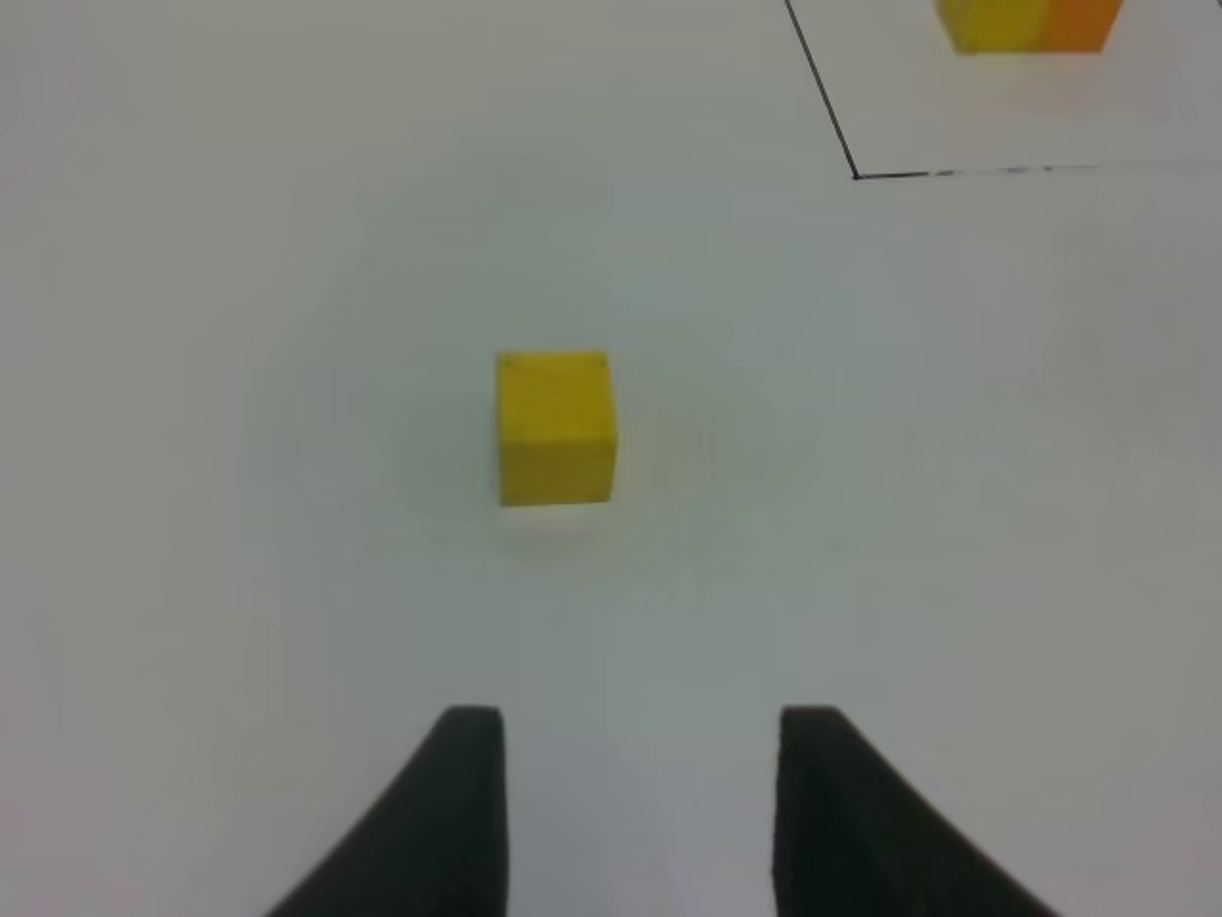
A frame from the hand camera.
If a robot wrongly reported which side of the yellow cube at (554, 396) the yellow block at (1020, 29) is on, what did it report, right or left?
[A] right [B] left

B

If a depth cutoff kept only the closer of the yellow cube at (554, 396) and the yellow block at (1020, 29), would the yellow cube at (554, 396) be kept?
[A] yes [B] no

A

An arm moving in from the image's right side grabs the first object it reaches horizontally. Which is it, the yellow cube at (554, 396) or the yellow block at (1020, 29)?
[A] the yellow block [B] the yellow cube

A

